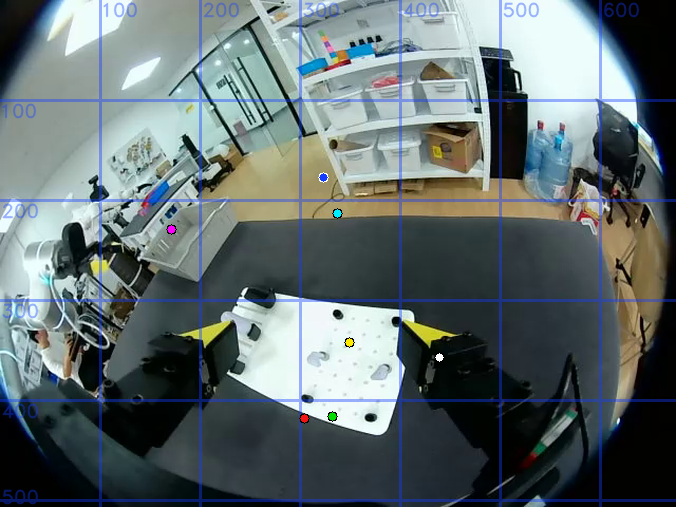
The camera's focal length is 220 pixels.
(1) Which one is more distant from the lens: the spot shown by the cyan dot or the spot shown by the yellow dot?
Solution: The farther one is the spot shown by the cyan dot.
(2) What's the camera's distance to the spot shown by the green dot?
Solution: Roughly 202 mm.
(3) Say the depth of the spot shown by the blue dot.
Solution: 2210 mm, roughly.
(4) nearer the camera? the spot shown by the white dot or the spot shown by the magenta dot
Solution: The closer one is the spot shown by the white dot.
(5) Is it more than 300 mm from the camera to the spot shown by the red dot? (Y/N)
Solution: N
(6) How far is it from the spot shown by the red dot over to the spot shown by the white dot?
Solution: ~236 mm
